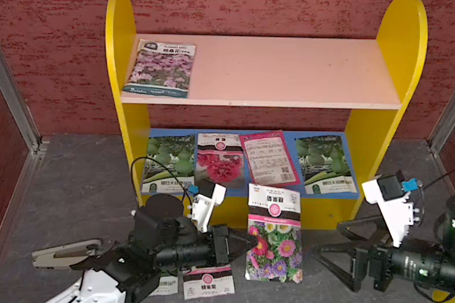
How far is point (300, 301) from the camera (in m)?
0.929
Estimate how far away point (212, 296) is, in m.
0.928
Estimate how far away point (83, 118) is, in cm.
121.3
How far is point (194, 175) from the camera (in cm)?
95.3
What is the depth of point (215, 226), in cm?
67.1
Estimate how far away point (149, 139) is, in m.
1.031
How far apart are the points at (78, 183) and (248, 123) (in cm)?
50.2
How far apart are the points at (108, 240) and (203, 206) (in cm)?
39.7
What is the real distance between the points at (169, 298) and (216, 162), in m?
0.325
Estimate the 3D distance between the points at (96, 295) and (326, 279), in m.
0.587
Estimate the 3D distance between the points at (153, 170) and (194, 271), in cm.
25.1
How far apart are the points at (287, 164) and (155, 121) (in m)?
0.438
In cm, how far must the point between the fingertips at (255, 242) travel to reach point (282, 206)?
8.9
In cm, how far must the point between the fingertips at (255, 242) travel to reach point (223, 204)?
9.2
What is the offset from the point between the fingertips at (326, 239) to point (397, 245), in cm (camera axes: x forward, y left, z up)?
-7.9, -7.0, 0.4
